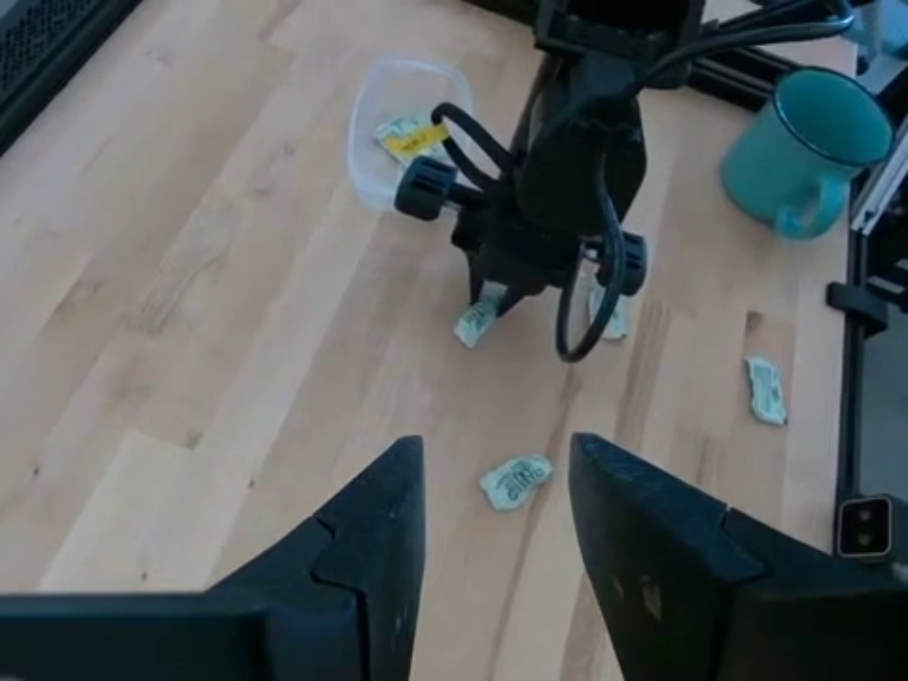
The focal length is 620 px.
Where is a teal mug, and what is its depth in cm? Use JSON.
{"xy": [816, 139], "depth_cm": 54.8}
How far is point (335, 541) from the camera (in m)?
0.068
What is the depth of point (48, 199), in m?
0.473
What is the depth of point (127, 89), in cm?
52.7
